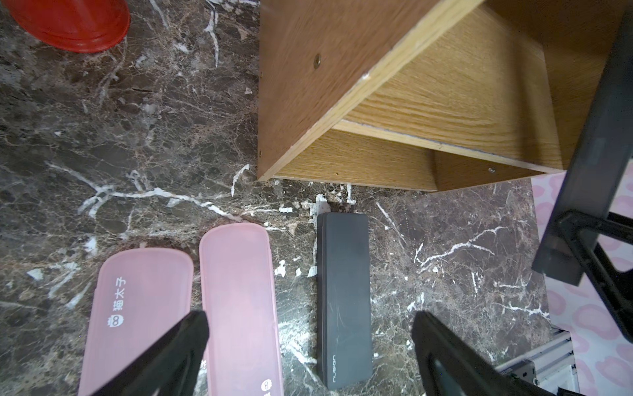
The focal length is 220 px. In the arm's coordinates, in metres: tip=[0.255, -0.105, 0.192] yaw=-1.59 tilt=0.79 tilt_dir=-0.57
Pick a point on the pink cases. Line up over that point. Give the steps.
Pink cases: at (239, 291)
Where the gripper would land: (239, 274)
Gap right in the picture ≈ 0.000 m
Gap up in the picture ≈ -0.017 m
Picture right, in the arm's axes = (cos(yaw), sin(yaw)) = (cos(-1.59), sin(-1.59)) = (-0.019, -1.000)
Picture up, in the arm's axes = (-sin(yaw), cos(yaw)) = (1.000, -0.019)
Move = gap right × picture right + gap up × picture up = 0.000 × (-0.019, -1.000) + (-0.017) × (1.000, -0.019) = (-0.017, 0.000) m
New position = tip + move = (0.255, -0.105) + (-0.017, 0.000) = (0.238, -0.105) m
Distance to move = √((-0.017)² + 0.000²) = 0.017 m
Lined up to begin with (within 0.02 m)? 0.017 < 0.02, so yes
